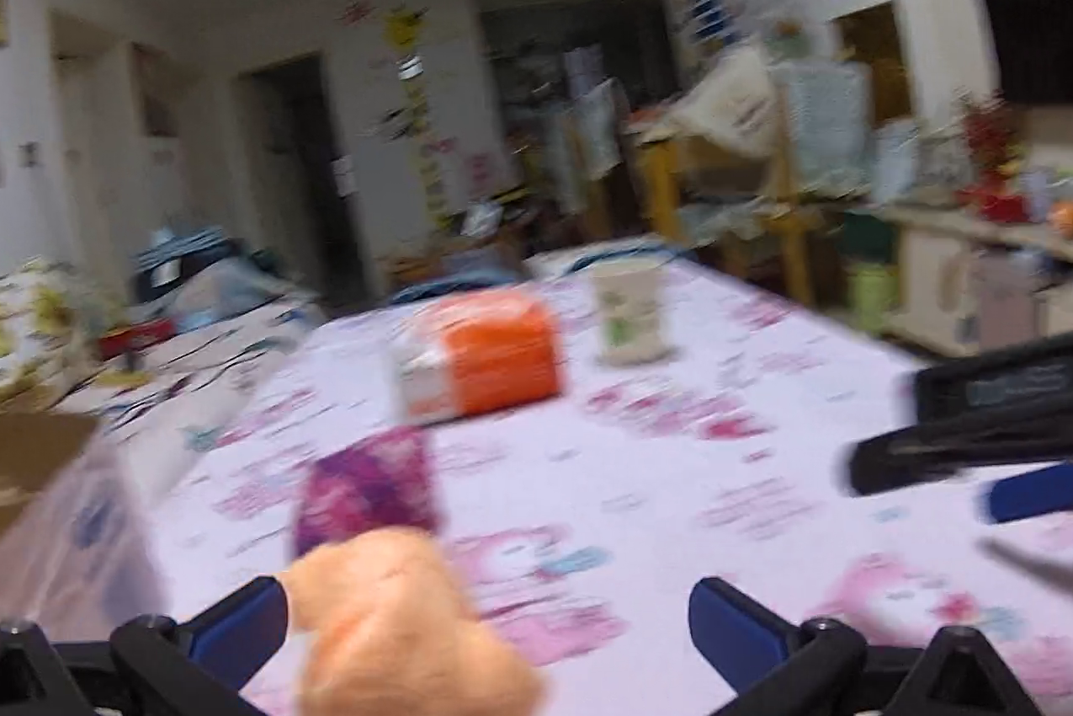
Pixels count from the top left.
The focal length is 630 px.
Question: What's the orange tissue pack at 473,352's width? Roughly is fine.
Answer: Measured across, the orange tissue pack at 473,352 comes to 11 cm.

Question: How far do you reckon the cardboard box at 5,489 is from the orange tissue pack at 473,352? Roughly is fine.
Answer: Measured point to point, the cardboard box at 5,489 and the orange tissue pack at 473,352 are 29 cm apart.

Question: Pick the farther one: the cardboard box at 5,489 or the orange tissue pack at 473,352.
Answer: Of the pair the cardboard box at 5,489 and the orange tissue pack at 473,352, the one farther out is the orange tissue pack.

